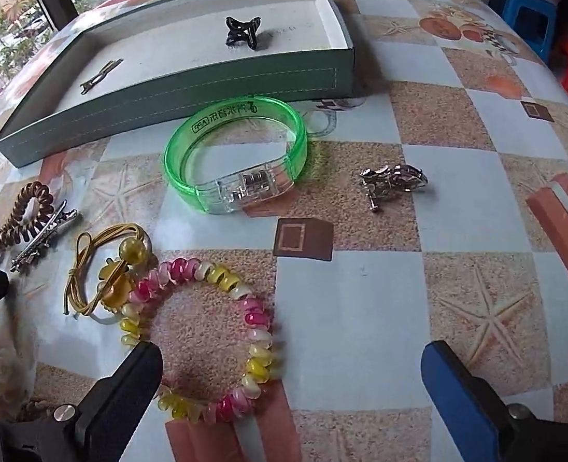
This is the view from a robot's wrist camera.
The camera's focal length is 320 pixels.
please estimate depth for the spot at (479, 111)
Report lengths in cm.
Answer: 17.3
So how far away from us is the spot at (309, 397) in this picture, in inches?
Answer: 4.2
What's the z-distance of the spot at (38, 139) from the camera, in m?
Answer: 0.187
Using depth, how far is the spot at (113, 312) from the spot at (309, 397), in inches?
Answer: 3.7
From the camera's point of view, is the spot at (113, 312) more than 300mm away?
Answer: No.
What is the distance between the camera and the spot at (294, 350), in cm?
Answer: 11.6
